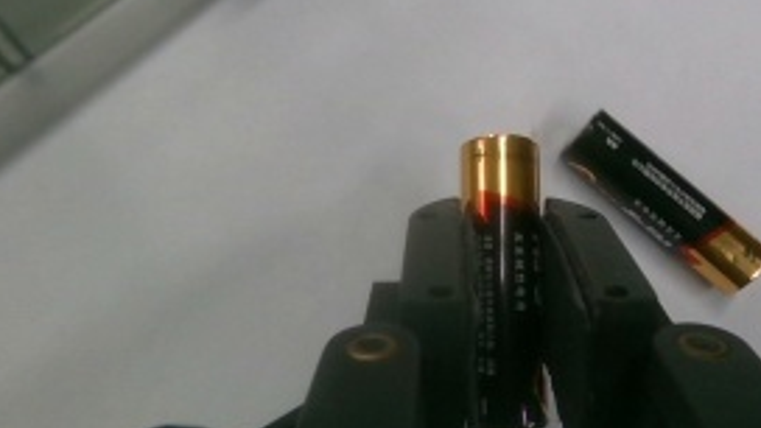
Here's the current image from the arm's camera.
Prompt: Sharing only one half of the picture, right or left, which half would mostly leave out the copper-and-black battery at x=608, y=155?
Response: left

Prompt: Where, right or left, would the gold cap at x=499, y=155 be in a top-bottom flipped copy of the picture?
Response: right

